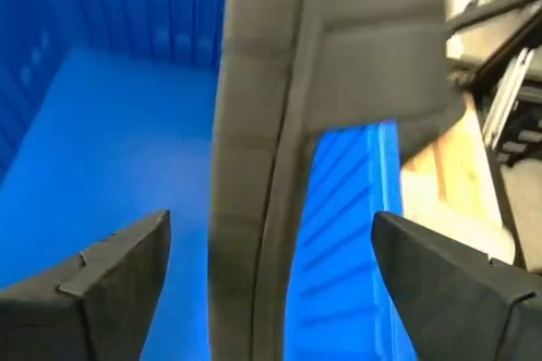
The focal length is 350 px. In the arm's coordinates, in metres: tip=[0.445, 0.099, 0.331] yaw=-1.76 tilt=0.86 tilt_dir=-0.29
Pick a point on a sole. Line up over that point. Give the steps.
Sole: pixel (256, 187)
Going straight down, the gripper lands at: (280, 229)
Error right in the picture: about -0.010 m
Error up in the picture: about 0.004 m
Picture right, in the arm's axes = (cos(yaw), sin(yaw)) = (cos(-1.76), sin(-1.76)) = (-0.188, -0.982)
Picture up, in the arm's axes = (-sin(yaw), cos(yaw)) = (0.982, -0.188)
Move = error right * picture right + error up * picture up = -0.010 * (-0.188, -0.982) + 0.004 * (0.982, -0.188) = (0.006, 0.009) m
Goal = tip + move = (0.445, 0.099) + (0.006, 0.009) = (0.451, 0.108) m
Length of the move = sqrt(0.006^2 + 0.009^2) = 0.011 m
Lined up before moving (within 0.02 m)? 0.011 < 0.02, so yes
